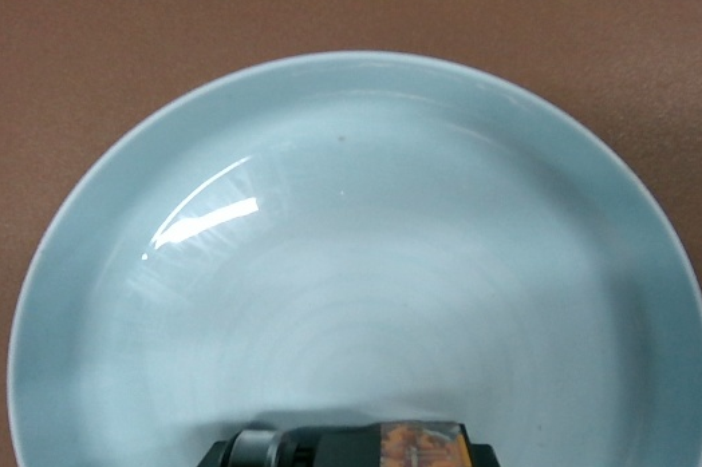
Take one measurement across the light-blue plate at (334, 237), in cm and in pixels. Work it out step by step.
True size ≈ 17.0 cm
Edges: (22, 292), (700, 297)
Size in the image = √((700 − 22)² + (297 − 292)²) = 678 px
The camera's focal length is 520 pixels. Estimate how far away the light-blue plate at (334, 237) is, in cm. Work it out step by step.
Distance from the camera = focal length × true size ÷ size in the image = 520 × 17.0 ÷ 678 = 13.0 cm
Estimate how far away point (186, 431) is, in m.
0.149
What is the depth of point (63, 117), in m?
0.140
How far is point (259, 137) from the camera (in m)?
0.130
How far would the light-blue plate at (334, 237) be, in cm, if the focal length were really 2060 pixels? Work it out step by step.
Distance from the camera = focal length × true size ÷ size in the image = 2060 × 17.0 ÷ 678 = 51.7 cm
